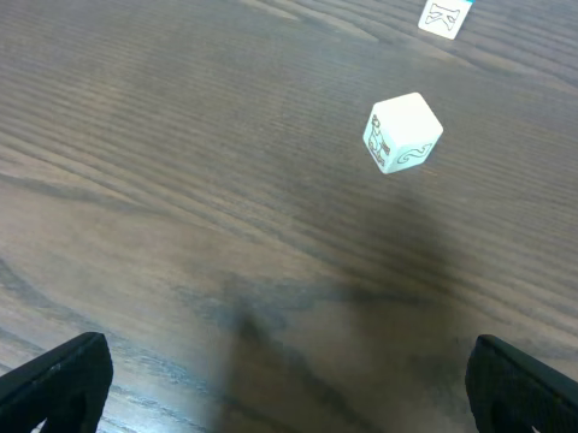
(1) How far does the camera sit from pixel (502, 118)?
Solution: 25.7 cm.
(2) Quick one: depth of pixel (378, 284)?
Solution: 20.1 cm.
(3) Is the camera more than 40 cm away from pixel (237, 411)?
Solution: Nope.
